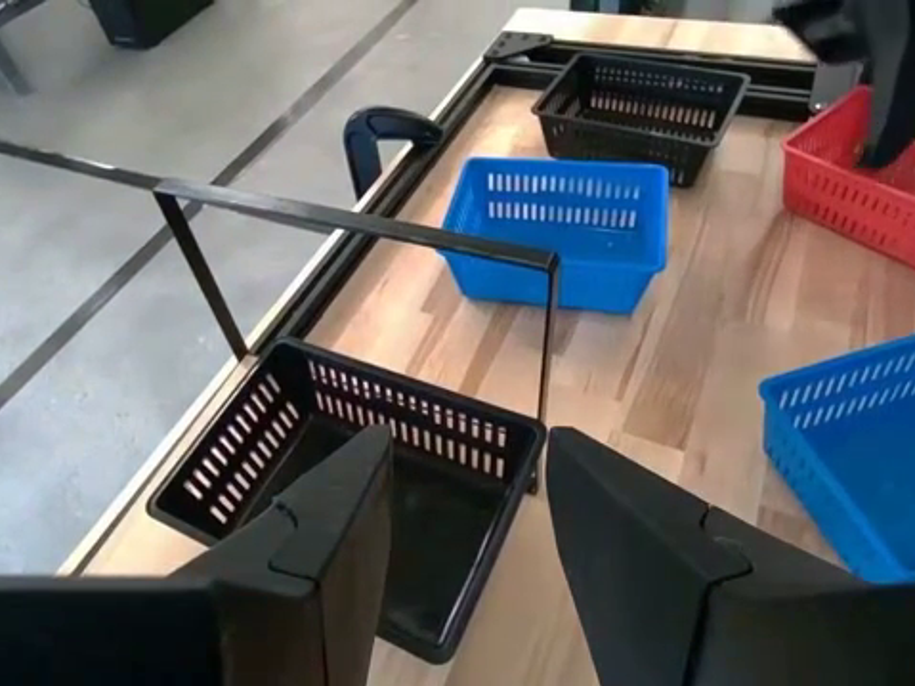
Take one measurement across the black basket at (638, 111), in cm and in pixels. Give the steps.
True size ≈ 17.9 cm
Opposite edges: (534, 107), (723, 131)
Apparent size = √((723 − 534)² + (131 − 107)²) = 191 px
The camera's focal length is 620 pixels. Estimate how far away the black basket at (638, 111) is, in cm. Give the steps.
Distance from the camera = focal length × true size / apparent size = 620 × 17.9 / 191 = 58.1 cm
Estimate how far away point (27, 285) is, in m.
1.92
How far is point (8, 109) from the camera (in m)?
2.74
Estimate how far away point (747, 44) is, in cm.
65.4
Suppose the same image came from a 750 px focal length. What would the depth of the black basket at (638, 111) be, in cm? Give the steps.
Distance from the camera = focal length × true size / apparent size = 750 × 17.9 / 191 = 70.3 cm
